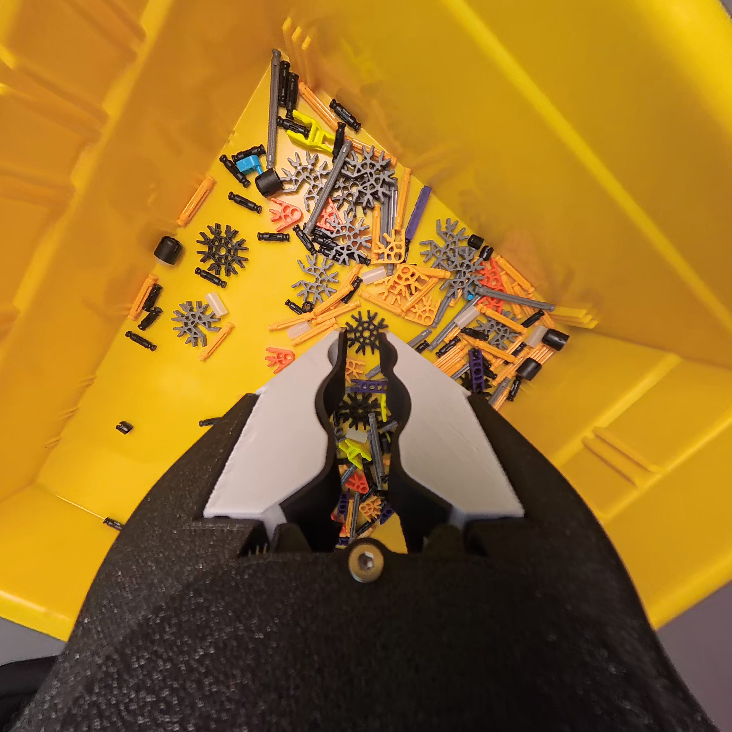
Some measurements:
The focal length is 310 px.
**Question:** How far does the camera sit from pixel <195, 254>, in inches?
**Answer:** 5.7 inches

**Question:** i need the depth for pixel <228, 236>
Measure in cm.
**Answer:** 13.9 centimeters

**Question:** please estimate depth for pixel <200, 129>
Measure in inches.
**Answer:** 4.6 inches

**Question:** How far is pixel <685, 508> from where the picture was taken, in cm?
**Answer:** 9.1 centimeters

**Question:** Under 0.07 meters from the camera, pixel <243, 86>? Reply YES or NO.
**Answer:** NO

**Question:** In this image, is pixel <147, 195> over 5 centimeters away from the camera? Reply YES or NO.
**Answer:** YES

